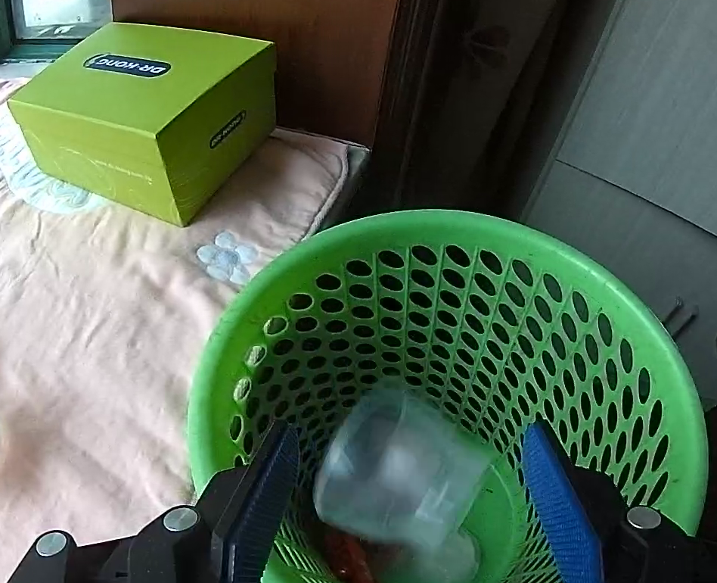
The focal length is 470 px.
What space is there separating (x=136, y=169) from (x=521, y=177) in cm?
56.5

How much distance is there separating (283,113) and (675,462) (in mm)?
412

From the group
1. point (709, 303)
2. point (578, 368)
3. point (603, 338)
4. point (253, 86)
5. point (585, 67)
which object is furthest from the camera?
point (709, 303)

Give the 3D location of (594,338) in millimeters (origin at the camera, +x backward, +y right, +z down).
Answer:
(-276, 154, 30)

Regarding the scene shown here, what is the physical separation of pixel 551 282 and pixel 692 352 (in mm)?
712

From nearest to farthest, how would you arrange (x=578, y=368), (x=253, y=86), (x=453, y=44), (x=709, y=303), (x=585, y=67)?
(x=578, y=368) < (x=253, y=86) < (x=585, y=67) < (x=453, y=44) < (x=709, y=303)

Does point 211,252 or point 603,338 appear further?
point 211,252

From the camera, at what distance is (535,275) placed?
297mm

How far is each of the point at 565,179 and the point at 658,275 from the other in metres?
0.247

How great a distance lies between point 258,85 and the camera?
0.338m

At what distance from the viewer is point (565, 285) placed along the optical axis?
0.285 metres

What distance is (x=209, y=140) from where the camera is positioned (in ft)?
1.019

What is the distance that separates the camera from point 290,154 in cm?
37.9

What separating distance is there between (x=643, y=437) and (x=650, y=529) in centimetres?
20.9

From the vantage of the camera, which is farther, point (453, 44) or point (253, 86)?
point (453, 44)

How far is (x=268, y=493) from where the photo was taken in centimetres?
8.9

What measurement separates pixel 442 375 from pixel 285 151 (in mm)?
235

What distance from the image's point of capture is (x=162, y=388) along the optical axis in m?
0.244

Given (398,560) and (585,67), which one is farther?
(585,67)

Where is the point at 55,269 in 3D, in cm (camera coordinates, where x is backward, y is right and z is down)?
(-29.1, -22.5, -1.8)

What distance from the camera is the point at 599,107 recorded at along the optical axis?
19.83 inches

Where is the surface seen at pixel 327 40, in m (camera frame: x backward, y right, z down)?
(-0.346, -0.030, -0.207)

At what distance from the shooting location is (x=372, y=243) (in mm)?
299
